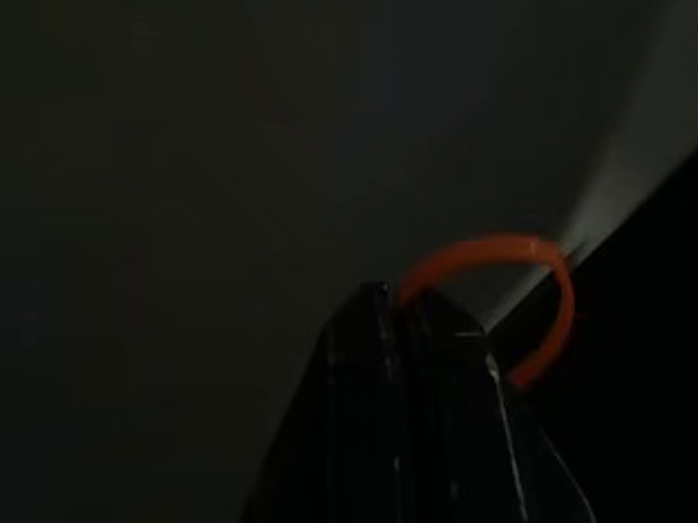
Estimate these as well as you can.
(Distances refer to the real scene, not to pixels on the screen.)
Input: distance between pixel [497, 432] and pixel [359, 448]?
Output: Best guess: 1.3cm.
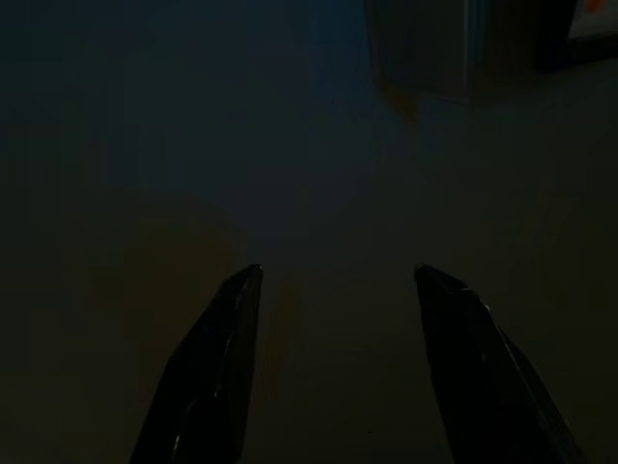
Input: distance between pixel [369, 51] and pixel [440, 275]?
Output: Best guess: 13.4cm.
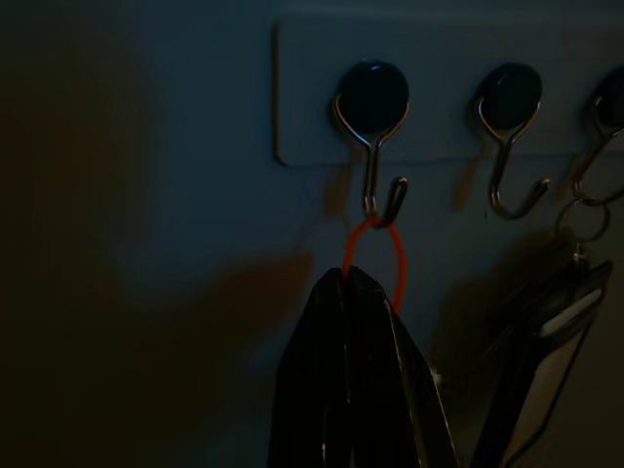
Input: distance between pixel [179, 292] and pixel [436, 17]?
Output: Best guess: 10.8cm.
